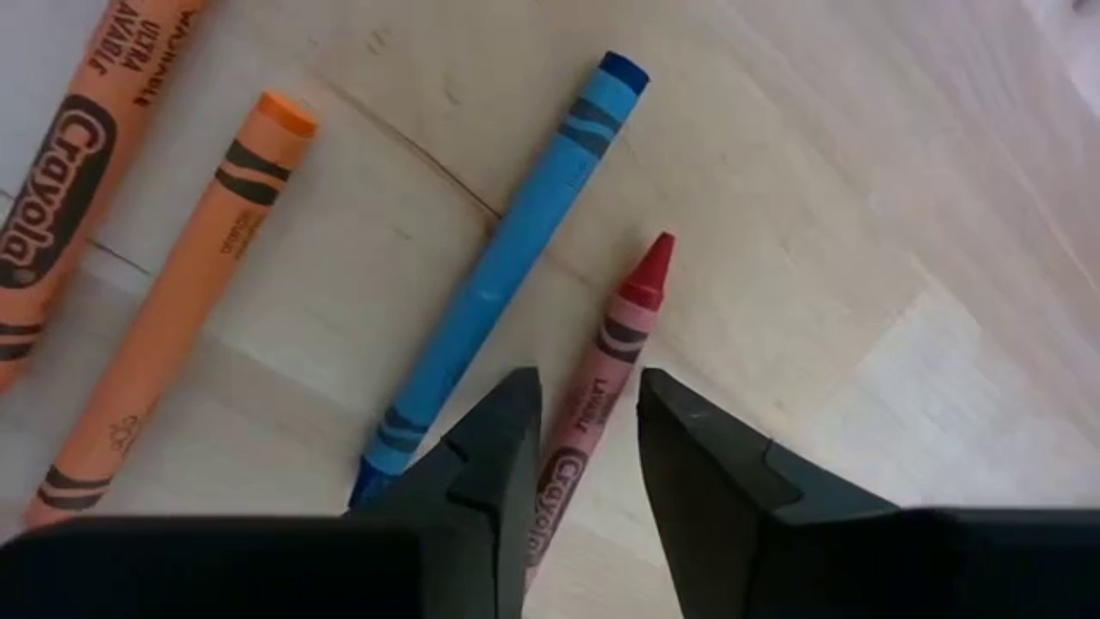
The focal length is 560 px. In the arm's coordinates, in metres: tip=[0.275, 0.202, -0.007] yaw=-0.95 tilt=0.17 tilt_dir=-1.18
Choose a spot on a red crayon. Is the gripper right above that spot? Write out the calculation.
Red crayon: at (602, 377)
Spot straight below the gripper: (600, 399)
Offset right in the picture ≈ -0.001 m
Offset up in the picture ≈ 0.007 m
Picture right, in the arm's axes = (cos(yaw), sin(yaw)) = (cos(-0.95), sin(-0.95)) = (0.582, -0.813)
Picture up, in the arm's axes = (-sin(yaw), cos(yaw)) = (0.813, 0.582)
Move = offset right · picture right + offset up · picture up = -0.001 · (0.582, -0.813) + 0.007 · (0.813, 0.582) = (0.005, 0.005) m
Goal = tip + move = (0.275, 0.202) + (0.005, 0.005) = (0.280, 0.207) m
Distance to move = √(0.005² + 0.005²) = 0.007 m
Lined up (within 0.02 m)? 0.007 < 0.02, so yes
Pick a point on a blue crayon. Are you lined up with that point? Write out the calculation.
Blue crayon: at (602, 109)
Spot straight below the gripper: (600, 399)
Offset right in the picture ≈ -0.003 m
Offset up in the picture ≈ 0.054 m
Picture right, in the arm's axes = (cos(yaw), sin(yaw)) = (cos(-0.95), sin(-0.95)) = (0.582, -0.813)
Picture up, in the arm's axes = (-sin(yaw), cos(yaw)) = (0.813, 0.582)
Move = offset right · picture right + offset up · picture up = -0.003 · (0.582, -0.813) + 0.054 · (0.813, 0.582) = (0.042, 0.034) m
Goal = tip + move = (0.275, 0.202) + (0.042, 0.034) = (0.317, 0.236) m
Distance to move = √(0.042² + 0.034²) = 0.054 m
Lined up (within 0.02 m)? 0.054 ≥ 0.02, so no
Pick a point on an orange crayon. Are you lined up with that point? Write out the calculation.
Orange crayon: at (265, 153)
Spot straight below the gripper: (600, 399)
Offset right in the picture ≈ -0.052 m
Offset up in the picture ≈ 0.048 m
Picture right, in the arm's axes = (cos(yaw), sin(yaw)) = (cos(-0.95), sin(-0.95)) = (0.582, -0.813)
Picture up, in the arm's axes = (-sin(yaw), cos(yaw)) = (0.813, 0.582)
Move = offset right · picture right + offset up · picture up = -0.052 · (0.582, -0.813) + 0.048 · (0.813, 0.582) = (0.009, 0.070) m
Goal = tip + move = (0.275, 0.202) + (0.009, 0.070) = (0.284, 0.272) m
Distance to move = √(0.009² + 0.070²) = 0.071 m
Lined up (within 0.02 m)? 0.071 ≥ 0.02, so no
